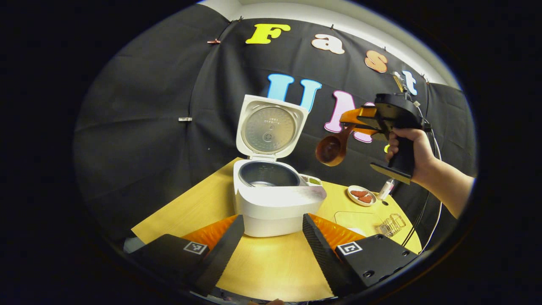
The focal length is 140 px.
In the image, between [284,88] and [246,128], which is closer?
[246,128]

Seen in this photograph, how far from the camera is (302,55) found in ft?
2.080

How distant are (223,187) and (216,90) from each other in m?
0.727

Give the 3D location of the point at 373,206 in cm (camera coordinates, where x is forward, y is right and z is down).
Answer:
(54.2, 56.3, 31.9)

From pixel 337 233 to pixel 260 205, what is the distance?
186mm

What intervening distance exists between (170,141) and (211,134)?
306 mm

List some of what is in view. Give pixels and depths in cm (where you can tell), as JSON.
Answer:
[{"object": "table", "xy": [271, 262]}, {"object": "white rice cooker", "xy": [271, 203], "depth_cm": 26.3}]

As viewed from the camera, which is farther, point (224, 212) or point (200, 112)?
point (200, 112)

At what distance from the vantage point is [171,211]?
31.9cm

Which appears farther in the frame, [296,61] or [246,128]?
[296,61]

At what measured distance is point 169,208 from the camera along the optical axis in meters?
0.328

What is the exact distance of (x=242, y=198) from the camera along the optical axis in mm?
261

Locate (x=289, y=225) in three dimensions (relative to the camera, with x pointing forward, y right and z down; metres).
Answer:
(0.310, 0.047, 0.209)

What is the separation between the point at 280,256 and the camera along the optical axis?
26.5 cm

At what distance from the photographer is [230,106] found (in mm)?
807

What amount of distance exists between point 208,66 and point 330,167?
3.830 ft

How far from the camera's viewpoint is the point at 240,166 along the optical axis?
1.502 feet

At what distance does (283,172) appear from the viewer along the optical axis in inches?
20.44
